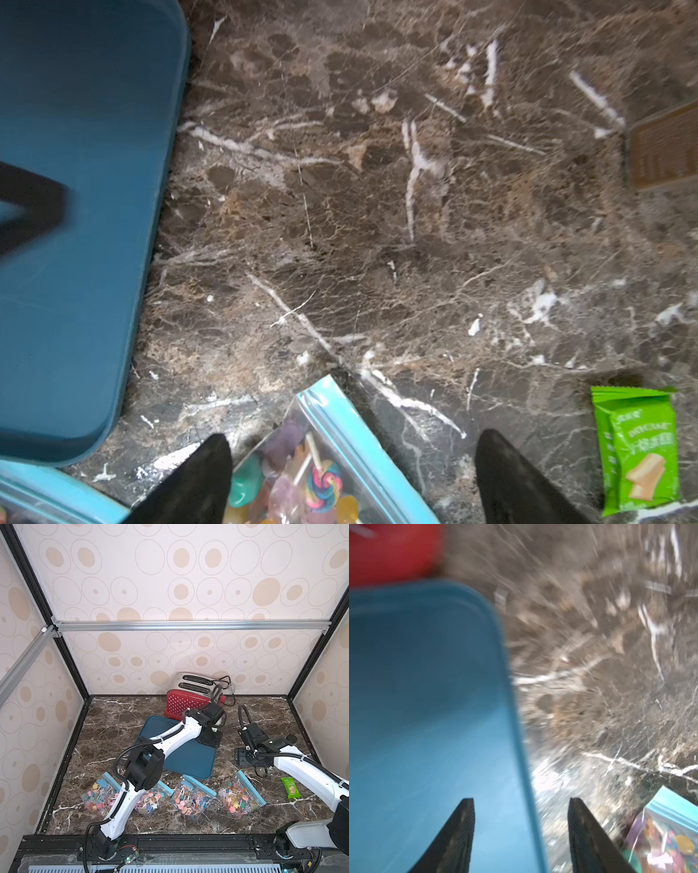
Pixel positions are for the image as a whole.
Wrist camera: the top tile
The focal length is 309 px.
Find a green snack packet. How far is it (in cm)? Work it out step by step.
Location: (638, 449)
Edge pixels: (632, 388), (643, 508)
Apparent size = √((643 - 632)² + (508 - 388)²) = 121 px
Physical size ≈ 7.4 cm
Depth = focal length · physical size / apparent size = 309 · 7.4 / 121 = 18.9 cm
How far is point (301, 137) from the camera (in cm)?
19.0
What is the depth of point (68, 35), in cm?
17.7
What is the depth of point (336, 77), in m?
0.191
